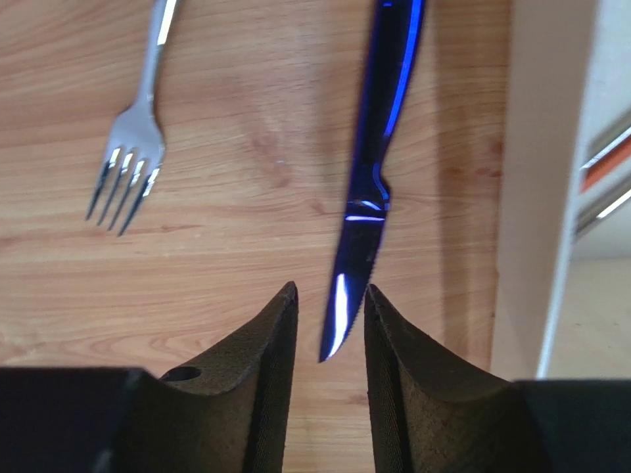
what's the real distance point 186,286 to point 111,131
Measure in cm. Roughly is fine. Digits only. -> 9
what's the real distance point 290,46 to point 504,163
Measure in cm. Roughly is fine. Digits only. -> 9
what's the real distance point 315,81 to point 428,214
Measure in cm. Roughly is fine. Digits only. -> 7
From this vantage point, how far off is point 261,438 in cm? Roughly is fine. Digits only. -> 7
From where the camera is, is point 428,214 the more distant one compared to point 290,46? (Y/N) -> Y
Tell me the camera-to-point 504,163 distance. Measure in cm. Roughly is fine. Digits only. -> 16
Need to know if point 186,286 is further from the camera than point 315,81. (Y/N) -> Y
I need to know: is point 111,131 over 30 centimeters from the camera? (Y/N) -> N
